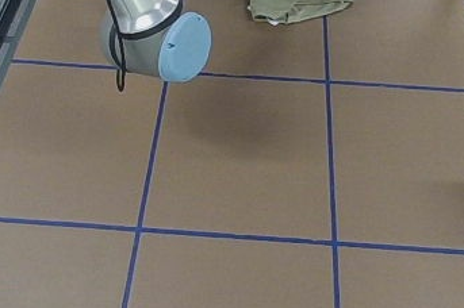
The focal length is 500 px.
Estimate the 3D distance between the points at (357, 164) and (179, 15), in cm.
55.6
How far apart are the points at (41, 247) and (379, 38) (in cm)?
94.6
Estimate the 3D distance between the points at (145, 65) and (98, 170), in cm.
37.6
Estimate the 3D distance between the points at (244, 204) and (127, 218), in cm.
24.3
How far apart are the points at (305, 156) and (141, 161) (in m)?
0.37
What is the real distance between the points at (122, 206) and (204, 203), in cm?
17.4
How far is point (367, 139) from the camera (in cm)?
114.3
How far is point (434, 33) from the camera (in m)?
1.33
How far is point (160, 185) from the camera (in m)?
1.08
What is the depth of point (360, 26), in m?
1.34
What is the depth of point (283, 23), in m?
1.34
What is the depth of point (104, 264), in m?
0.98
